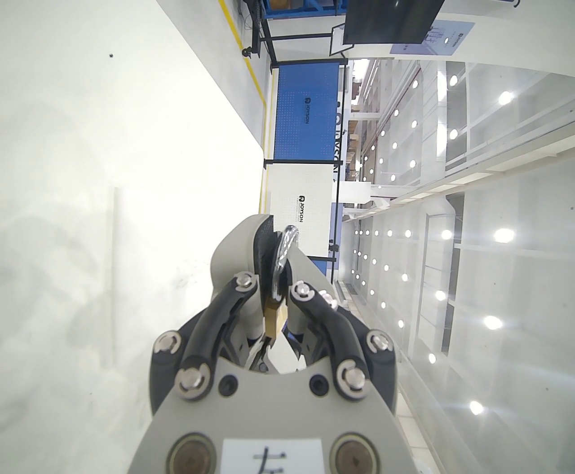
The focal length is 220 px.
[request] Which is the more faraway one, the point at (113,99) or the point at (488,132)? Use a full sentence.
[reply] Of the point at (113,99) and the point at (488,132), the one with the larger depth is the point at (488,132).
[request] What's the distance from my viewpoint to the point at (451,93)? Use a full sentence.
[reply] The distance between the camera and the point at (451,93) comes out to 4.18 m.
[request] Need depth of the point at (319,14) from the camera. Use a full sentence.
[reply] From the look of it, the point at (319,14) is 2.22 m from the camera.
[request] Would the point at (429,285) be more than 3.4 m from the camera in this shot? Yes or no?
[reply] yes
